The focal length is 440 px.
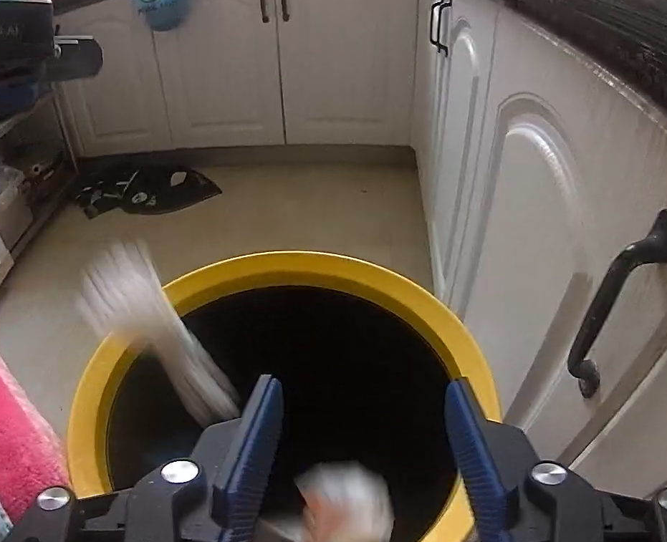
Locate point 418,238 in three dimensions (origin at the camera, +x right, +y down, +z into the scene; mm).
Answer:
(231, -90, 1182)

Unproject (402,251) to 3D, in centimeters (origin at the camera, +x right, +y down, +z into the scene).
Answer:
(18.2, -5.1, 114.8)

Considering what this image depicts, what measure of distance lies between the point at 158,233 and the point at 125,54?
2.051 feet

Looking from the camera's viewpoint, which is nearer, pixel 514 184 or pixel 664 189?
pixel 664 189

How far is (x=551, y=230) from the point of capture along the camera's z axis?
0.972ft

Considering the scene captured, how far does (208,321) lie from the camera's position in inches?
13.47

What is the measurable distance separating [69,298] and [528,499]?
1.248m

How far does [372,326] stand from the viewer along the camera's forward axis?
339 mm

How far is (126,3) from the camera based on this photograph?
1.091 meters

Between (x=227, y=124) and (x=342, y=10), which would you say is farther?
(x=227, y=124)

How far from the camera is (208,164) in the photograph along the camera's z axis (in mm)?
1508

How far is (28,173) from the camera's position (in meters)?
1.167

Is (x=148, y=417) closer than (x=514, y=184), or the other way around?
(x=148, y=417)

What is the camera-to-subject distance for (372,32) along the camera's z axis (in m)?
1.149

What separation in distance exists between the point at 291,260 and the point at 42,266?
1.198 meters

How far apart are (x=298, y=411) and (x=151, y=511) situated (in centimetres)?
36.1

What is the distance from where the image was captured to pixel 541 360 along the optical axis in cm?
30.5

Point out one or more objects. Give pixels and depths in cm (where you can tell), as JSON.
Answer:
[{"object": "blurred white-and-orange bag", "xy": [347, 515]}, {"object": "yellow-rimmed bin", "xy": [100, 385], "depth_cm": 26.1}]
